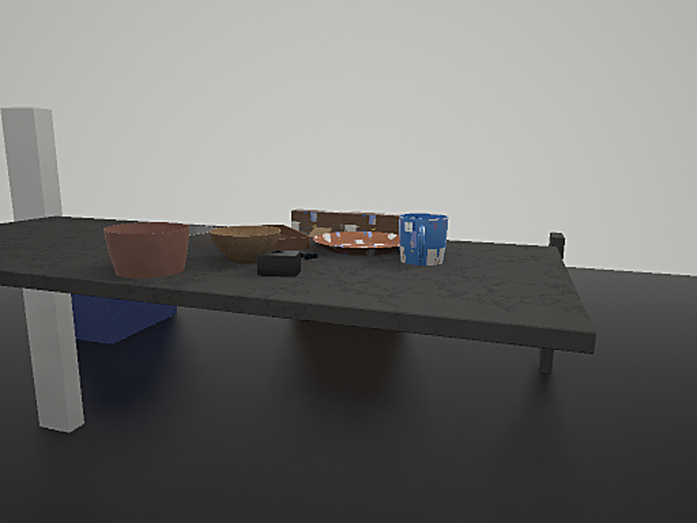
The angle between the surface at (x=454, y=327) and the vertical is 0 degrees.
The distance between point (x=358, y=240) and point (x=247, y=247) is 36.3 cm.
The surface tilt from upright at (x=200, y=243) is 0 degrees.
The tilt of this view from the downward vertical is 78 degrees.
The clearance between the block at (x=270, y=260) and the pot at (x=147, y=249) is 13.6 cm.
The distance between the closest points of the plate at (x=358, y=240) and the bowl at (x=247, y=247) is 10.1 cm.
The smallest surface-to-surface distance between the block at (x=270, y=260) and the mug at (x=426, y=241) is 21.5 cm.
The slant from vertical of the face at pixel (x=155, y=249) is 9 degrees.
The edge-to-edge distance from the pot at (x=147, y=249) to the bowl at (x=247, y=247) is 4.5 cm.
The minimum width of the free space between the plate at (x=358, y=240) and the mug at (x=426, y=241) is 1.5 cm.
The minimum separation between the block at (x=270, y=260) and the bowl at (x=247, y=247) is 3.1 cm.
